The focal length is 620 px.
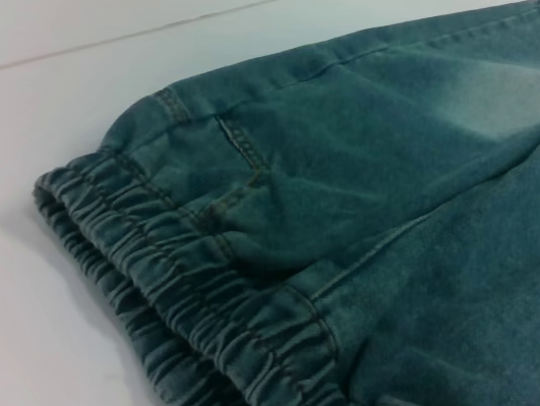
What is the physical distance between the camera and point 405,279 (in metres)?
0.28

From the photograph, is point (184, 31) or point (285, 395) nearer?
point (285, 395)

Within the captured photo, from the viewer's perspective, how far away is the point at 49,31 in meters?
0.43

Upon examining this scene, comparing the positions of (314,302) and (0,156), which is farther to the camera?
(0,156)

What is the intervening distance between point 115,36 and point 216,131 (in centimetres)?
13.8

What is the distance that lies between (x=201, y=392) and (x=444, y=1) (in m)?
0.46

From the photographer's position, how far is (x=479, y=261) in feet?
0.97

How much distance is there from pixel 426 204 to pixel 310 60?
148mm

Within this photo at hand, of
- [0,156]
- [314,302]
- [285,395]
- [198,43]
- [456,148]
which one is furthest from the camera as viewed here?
[198,43]

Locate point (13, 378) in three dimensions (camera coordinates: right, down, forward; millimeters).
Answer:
(-95, 65, 232)

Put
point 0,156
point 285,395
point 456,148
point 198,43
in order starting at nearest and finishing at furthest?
point 285,395, point 0,156, point 456,148, point 198,43

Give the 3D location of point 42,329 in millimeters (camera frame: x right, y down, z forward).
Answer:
(-91, 51, 249)

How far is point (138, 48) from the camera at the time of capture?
427 millimetres

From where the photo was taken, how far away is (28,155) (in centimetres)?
32.7

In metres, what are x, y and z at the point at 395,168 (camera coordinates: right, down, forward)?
(0.071, -0.020, 0.353)

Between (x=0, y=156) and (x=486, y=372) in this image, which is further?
(x=0, y=156)

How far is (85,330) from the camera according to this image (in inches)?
9.91

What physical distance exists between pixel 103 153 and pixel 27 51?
14.3 cm

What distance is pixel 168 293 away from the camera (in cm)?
25.0

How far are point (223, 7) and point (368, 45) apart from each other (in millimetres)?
123

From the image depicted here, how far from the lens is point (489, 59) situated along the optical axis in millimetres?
480

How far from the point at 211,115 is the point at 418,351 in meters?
0.18

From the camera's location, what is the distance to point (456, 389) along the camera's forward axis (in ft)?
0.80
